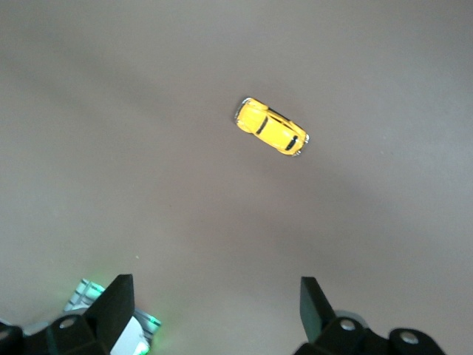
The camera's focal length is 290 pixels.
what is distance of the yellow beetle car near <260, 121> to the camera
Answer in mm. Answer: 403
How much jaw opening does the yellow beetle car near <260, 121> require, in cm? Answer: 4.5
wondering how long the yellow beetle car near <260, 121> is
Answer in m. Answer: 0.109
